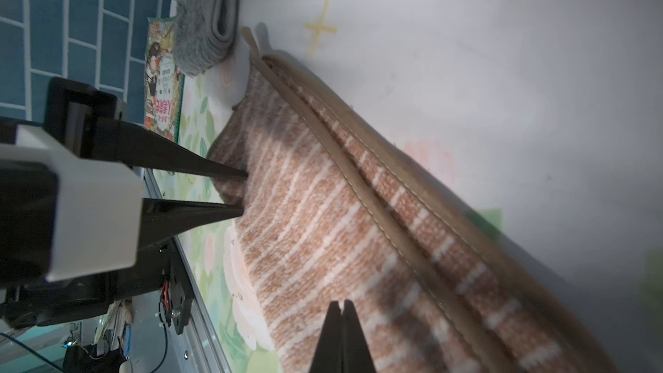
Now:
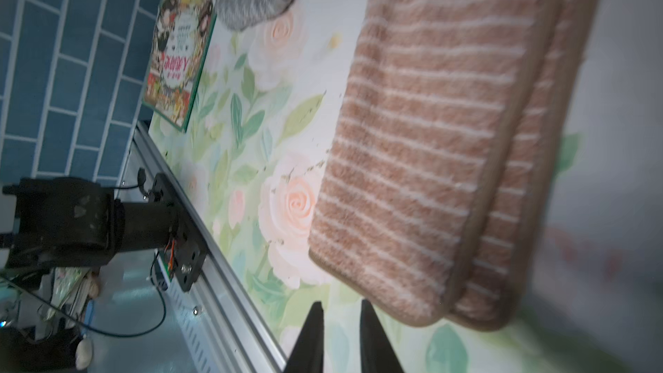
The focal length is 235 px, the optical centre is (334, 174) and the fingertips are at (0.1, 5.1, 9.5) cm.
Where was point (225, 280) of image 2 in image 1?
[206, 327]
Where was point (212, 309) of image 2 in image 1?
[199, 356]
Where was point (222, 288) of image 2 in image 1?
[205, 335]
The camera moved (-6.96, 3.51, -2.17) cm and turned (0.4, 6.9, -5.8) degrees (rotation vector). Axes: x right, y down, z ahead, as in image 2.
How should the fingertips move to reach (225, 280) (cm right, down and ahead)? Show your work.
Match in image 1: (206, 327)
Lens distortion: small
Without the rotation = (206, 327) rotated by (-0.4, -6.9, 5.8) degrees = (149, 326)
Parallax in x = 149 - 225 = -76 px
Pixels from centre = 149 - 334 = -185 px
Depth = (focal length * move right - pixels from centre * move ahead) / parallax = (235 * (-6.96) - (-185) * (-2.17)) / (-76) = (-1635.6 - 401.45) / (-76) = -2037.05 / (-76) = 26.8 cm
Right of the camera ≈ -12.4 cm
Down from the camera ≈ 11.2 cm
Offset = (right, down, depth) - fingertips = (-12.4, 11.2, 26.8) - (0.1, 5.1, 9.5) = (-12.5, 6.1, 17.3) cm
Would the fingertips close on that exact spot? no
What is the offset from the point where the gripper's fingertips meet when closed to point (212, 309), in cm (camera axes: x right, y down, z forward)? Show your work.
Match in image 1: (199, 356)
Lens distortion: small
Without the rotation = (199, 356) rotated by (-0.4, -6.9, 5.8) degrees = (137, 357)
Parallax in x = 137 - 212 = -75 px
Pixels from centre = 137 - 334 = -197 px
Depth = (focal length * move right - pixels from centre * move ahead) / parallax = (235 * (-6.96) - (-197) * (-2.17)) / (-75) = (-1635.6 - 427.49) / (-75) = -2063.09 / (-75) = 27.5 cm
Right of the camera ≈ -14.3 cm
Down from the camera ≈ 14.6 cm
Offset = (right, down, depth) - fingertips = (-14.3, 14.6, 27.5) - (0.1, 5.1, 9.5) = (-14.4, 9.5, 18.0) cm
Would the fingertips close on that exact spot? no
